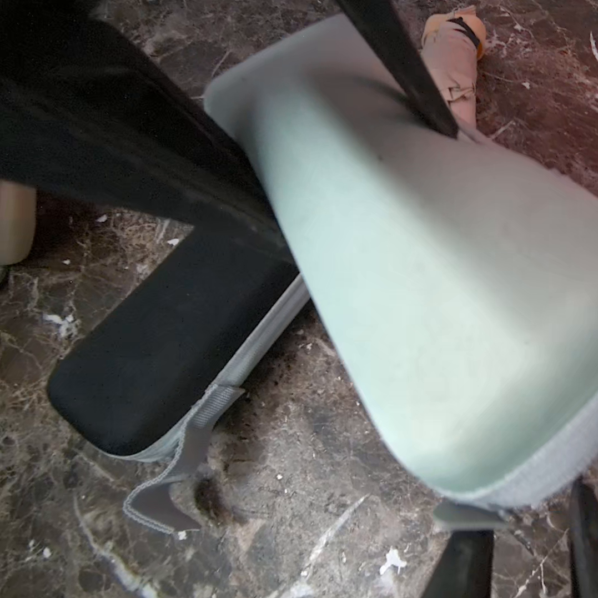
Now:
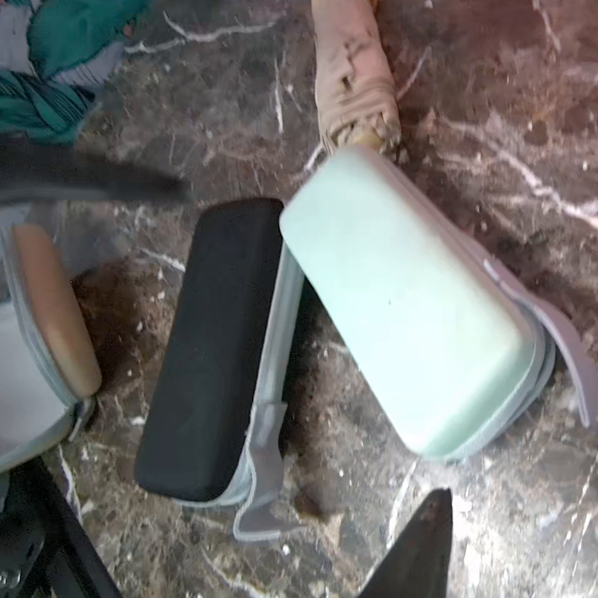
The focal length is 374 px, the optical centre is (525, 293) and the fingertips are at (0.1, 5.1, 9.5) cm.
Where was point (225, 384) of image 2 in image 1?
[200, 348]
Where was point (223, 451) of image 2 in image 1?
[161, 414]
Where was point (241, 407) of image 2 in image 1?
[200, 380]
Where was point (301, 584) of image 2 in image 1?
[184, 581]
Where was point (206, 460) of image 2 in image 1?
[140, 416]
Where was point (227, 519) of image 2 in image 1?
[123, 475]
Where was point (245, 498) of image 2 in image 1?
[156, 465]
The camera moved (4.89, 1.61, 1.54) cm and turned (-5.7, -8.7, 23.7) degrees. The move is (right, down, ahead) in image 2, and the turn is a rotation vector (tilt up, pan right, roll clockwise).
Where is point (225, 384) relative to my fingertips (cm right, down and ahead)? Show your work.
In image 1: (200, 348)
Lens distortion: small
Corrected for the turn = (200, 348) rotated by (5.7, 8.7, -23.7) degrees = (328, 407)
Disparity in x = 328 - 225 = 103 px
Pixels from centre = 328 - 525 = -197 px
Depth = (focal length × move right - pixels from centre × move ahead) / disparity = (374 × 4.89 - (-197) × 1.54) / 103 = (1828.86 - (-303.38)) / 103 = 2132.24 / 103 = 20.7 cm
Right of the camera ≈ -16.6 cm
Down from the camera ≈ 4.7 cm
Offset = (right, down, depth) - fingertips = (-16.6, 4.7, 20.7) - (0.1, 5.1, 9.5) = (-16.7, -0.4, 11.2) cm
Would closing now pinch that exact spot? no
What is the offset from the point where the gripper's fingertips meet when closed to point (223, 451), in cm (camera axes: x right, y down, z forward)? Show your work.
In image 1: (161, 414)
Lens distortion: small
Corrected for the turn = (161, 414) rotated by (5.7, 8.7, -23.7) degrees = (326, 469)
Disparity in x = 326 - 223 = 103 px
Pixels from centre = 326 - 525 = -199 px
Depth = (focal length × move right - pixels from centre × move ahead) / disparity = (374 × 4.89 - (-199) × 1.54) / 103 = (1828.86 - (-306.46)) / 103 = 2135.32 / 103 = 20.7 cm
Right of the camera ≈ -16.8 cm
Down from the camera ≈ 8.2 cm
Offset = (right, down, depth) - fingertips = (-16.8, 8.2, 20.7) - (0.1, 5.1, 9.5) = (-16.9, 3.1, 11.2) cm
Would closing now pinch that exact spot? no
